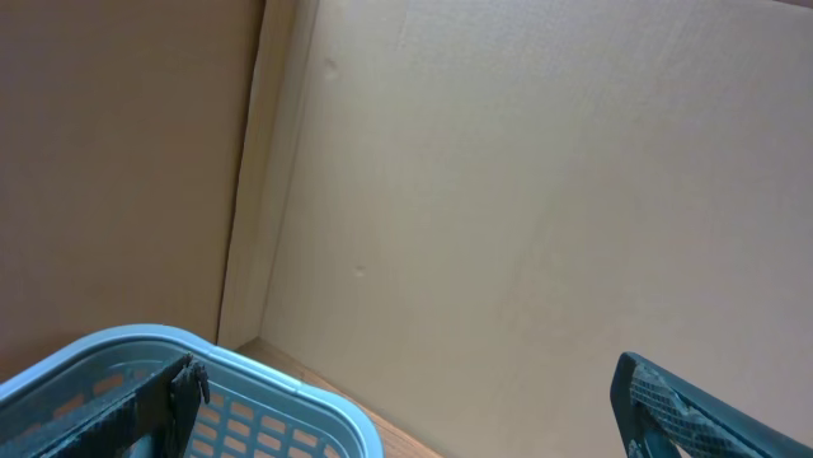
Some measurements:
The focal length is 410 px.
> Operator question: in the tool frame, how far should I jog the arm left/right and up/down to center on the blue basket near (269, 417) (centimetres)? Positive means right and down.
-14.1, 28.7
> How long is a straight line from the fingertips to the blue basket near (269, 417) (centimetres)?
39.0
